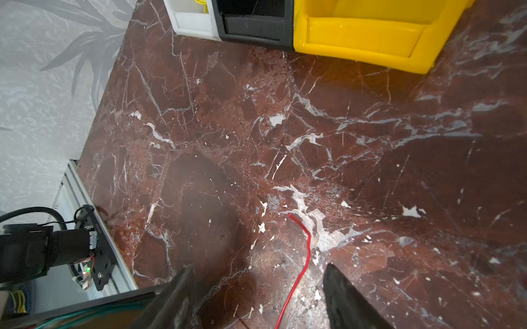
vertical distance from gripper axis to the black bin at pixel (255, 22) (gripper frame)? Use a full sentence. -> The vertical component of the black bin at pixel (255, 22)'s offset from the gripper axis, in the wrist image, is 13.0cm up.
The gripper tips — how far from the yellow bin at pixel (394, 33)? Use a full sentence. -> From the end effector fingertips to the yellow bin at pixel (394, 33) it is 18.7cm.
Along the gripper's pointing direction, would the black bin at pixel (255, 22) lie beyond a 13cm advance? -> Yes
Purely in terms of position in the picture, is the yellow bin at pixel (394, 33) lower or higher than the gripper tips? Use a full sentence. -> In the picture, the yellow bin at pixel (394, 33) appears higher than the gripper tips.
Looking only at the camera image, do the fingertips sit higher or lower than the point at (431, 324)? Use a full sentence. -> In the camera image, the fingertips appear higher than the point at (431, 324).
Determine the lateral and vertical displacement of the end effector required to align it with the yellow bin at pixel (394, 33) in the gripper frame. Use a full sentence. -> To line the gripper up with the yellow bin at pixel (394, 33) in its own frame, it should move 10.8cm right and 10.9cm up.
